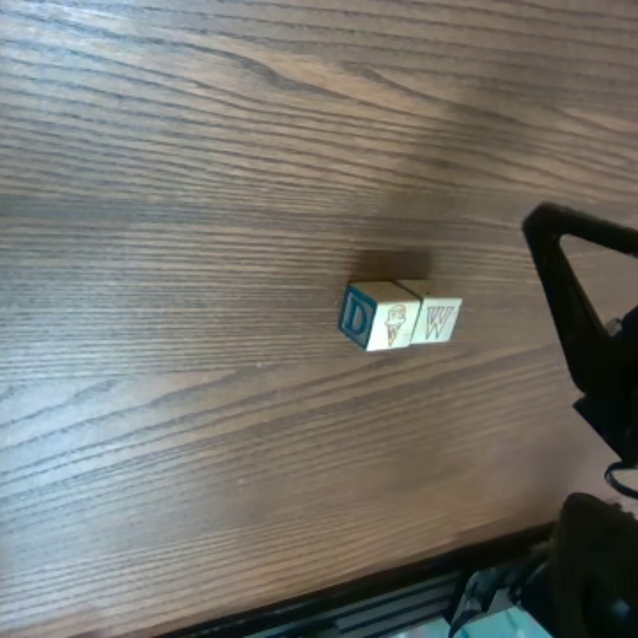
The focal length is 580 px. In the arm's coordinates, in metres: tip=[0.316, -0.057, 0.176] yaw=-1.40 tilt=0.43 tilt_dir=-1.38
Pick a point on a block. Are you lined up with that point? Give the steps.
Block: pixel (380, 307)
Where the gripper would land: (60, 225)
Error right in the image ≈ 0.153 m
Error up in the image ≈ -0.054 m
Image right, in the arm's axes = (cos(yaw), sin(yaw)) = (cos(-1.40), sin(-1.40)) = (0.170, -0.985)
Image up, in the arm's axes = (-sin(yaw), cos(yaw)) = (0.985, 0.170)
Move = error right · image right + error up · image up = 0.153 · (0.170, -0.985) + (-0.054) · (0.985, 0.170) = (-0.027, -0.160) m
Target = tip + move = (0.316, -0.057) + (-0.027, -0.160) = (0.289, -0.217) m
Length of the move = √((-0.027)² + (-0.160)²) = 0.162 m
Lined up (within 0.02 m)? 0.162 ≥ 0.02, so no
